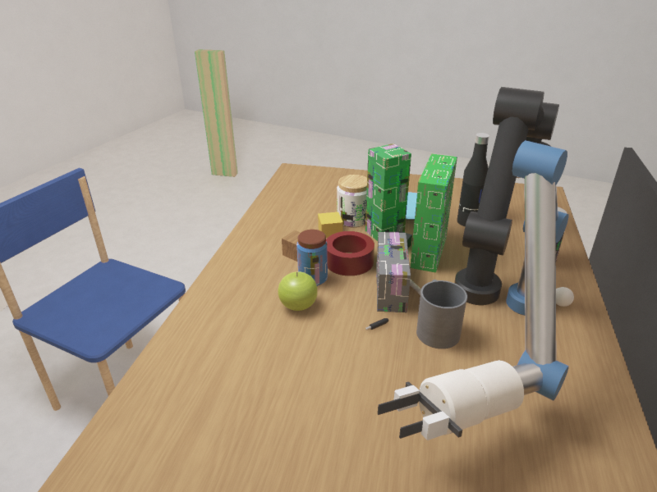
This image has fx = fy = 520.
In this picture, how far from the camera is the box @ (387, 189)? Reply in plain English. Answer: The distance between the lens and the box @ (387, 189) is 45.7 inches.
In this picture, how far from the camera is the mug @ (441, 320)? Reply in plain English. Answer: The distance between the lens and the mug @ (441, 320) is 35.3 inches.
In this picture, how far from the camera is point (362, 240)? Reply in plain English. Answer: The distance between the lens and point (362, 240) is 46.0 inches.
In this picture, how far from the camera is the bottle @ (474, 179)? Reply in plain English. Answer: The distance between the lens and the bottle @ (474, 179) is 48.4 inches.
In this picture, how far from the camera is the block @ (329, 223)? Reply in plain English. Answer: The distance between the lens and the block @ (329, 223) is 48.8 inches.
